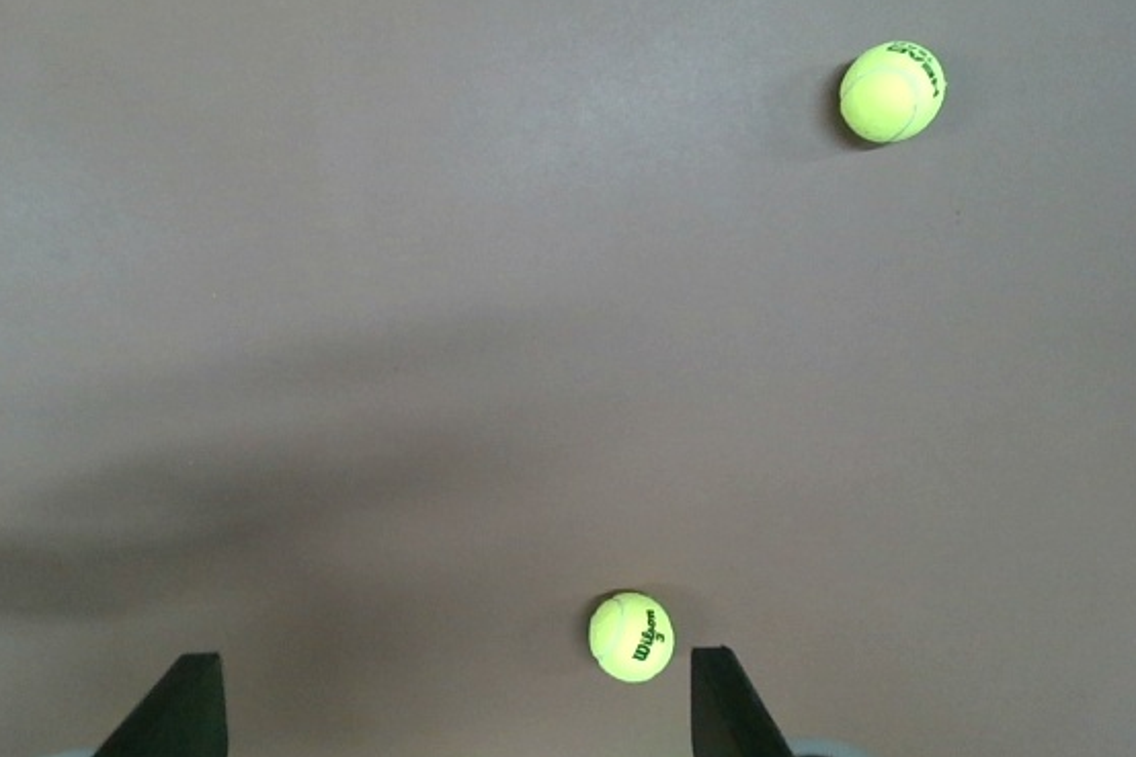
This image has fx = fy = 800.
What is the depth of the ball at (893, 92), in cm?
53.6
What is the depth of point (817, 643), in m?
0.67
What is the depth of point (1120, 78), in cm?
56.9
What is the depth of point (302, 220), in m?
0.60
